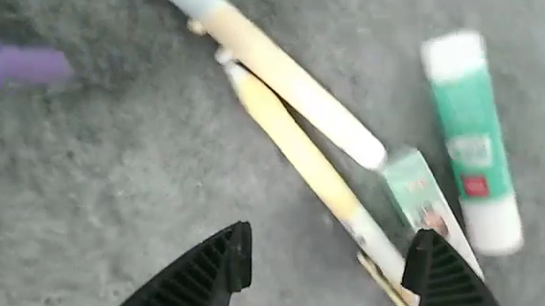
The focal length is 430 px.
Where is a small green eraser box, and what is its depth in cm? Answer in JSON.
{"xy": [414, 193], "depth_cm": 16.3}
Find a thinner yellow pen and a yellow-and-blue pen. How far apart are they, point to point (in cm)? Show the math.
Thinner yellow pen: pixel (298, 152), depth ≈ 16.0 cm
Yellow-and-blue pen: pixel (261, 51), depth ≈ 14.9 cm
Difference in the image plane ≈ 3.7 cm
Depth difference = 16.0 − 14.9 = 1.1 cm
Straight-line distance = √(difference in the image plane² + depth difference²) = √(3.7² + 1.1²) = 3.9 cm
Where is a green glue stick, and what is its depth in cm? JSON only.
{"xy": [470, 142], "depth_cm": 16.1}
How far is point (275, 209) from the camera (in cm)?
16.9
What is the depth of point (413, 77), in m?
0.170
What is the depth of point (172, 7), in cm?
15.1
